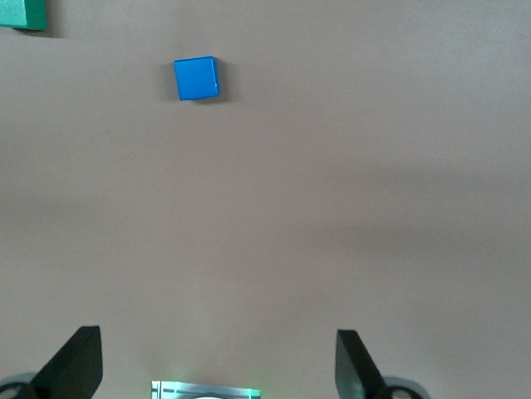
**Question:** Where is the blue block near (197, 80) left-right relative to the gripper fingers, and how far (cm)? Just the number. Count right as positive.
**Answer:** -5.0

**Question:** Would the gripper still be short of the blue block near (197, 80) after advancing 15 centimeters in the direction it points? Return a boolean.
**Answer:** true

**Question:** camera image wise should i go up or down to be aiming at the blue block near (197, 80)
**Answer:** up

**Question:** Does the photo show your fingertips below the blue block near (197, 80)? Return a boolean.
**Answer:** true

